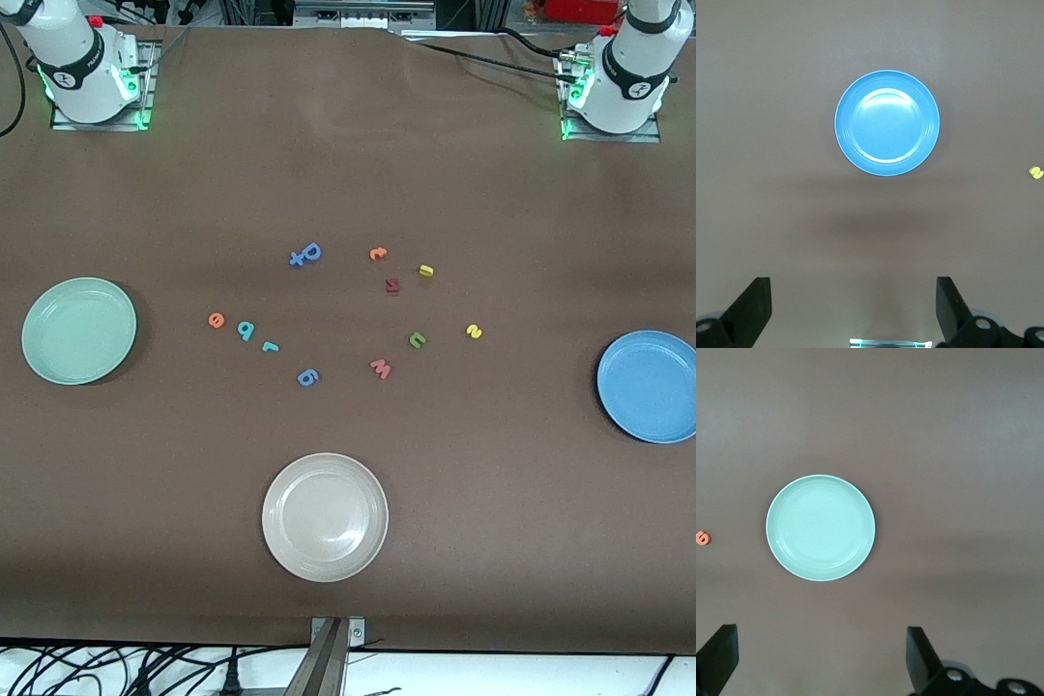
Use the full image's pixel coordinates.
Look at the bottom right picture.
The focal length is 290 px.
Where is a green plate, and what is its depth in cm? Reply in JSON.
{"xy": [820, 527], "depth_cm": 54.4}
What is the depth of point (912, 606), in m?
0.577
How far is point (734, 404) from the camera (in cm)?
50.9
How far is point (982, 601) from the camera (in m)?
0.571
